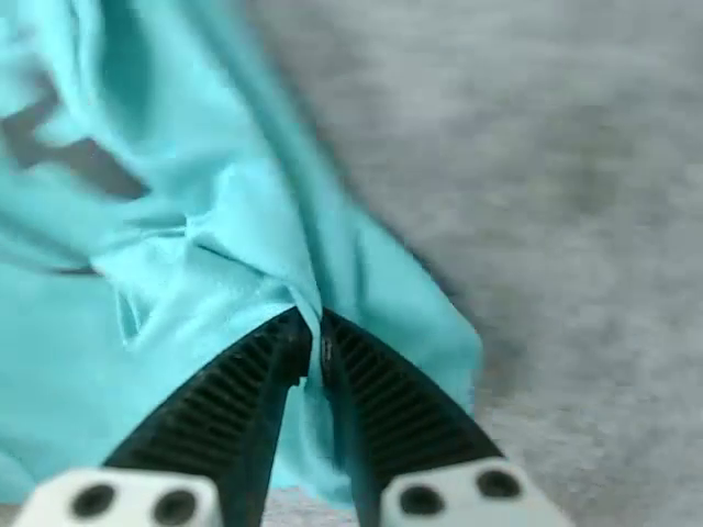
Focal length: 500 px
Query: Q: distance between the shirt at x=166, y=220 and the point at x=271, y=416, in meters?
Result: They're about 0.067 meters apart.
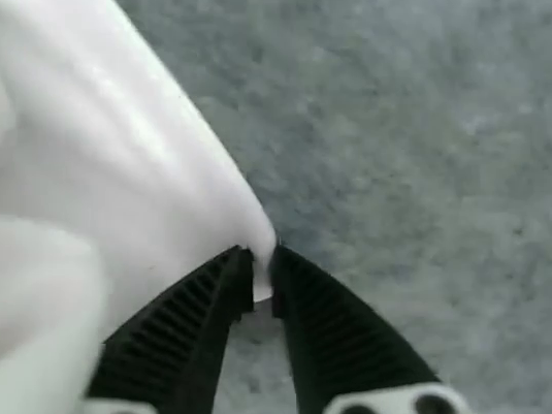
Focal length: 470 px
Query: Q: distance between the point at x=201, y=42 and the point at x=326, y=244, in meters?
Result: They're about 0.058 meters apart.
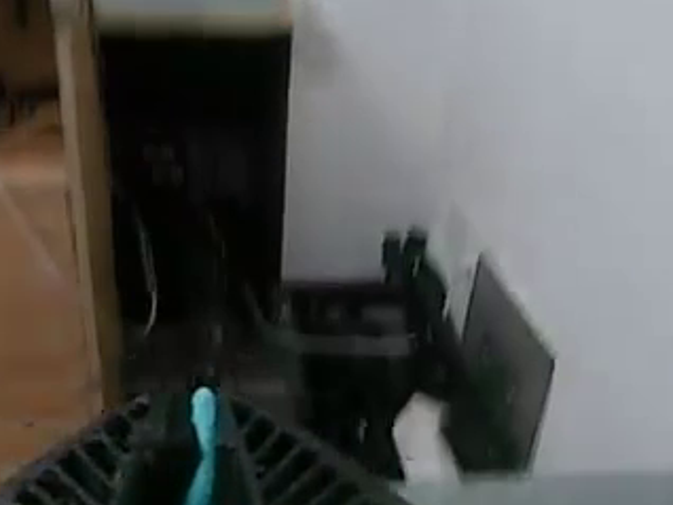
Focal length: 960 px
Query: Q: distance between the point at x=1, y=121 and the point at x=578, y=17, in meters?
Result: They're about 0.717 meters apart.
